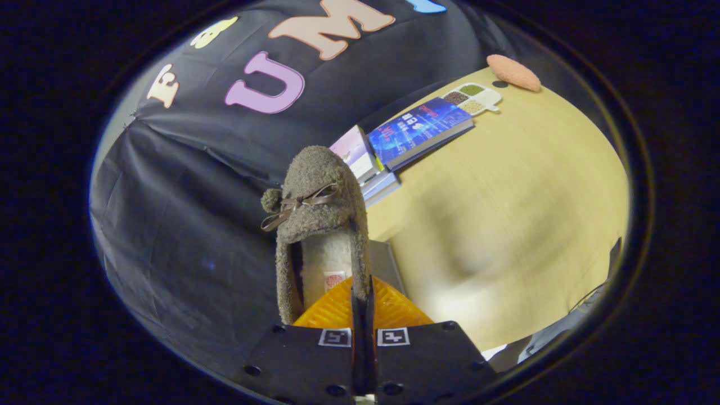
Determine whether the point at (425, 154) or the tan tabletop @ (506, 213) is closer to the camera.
tan tabletop @ (506, 213)
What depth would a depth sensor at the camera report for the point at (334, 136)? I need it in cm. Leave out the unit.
79.5
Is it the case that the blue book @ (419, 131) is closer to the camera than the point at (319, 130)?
yes
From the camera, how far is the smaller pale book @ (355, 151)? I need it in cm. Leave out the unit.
47.9
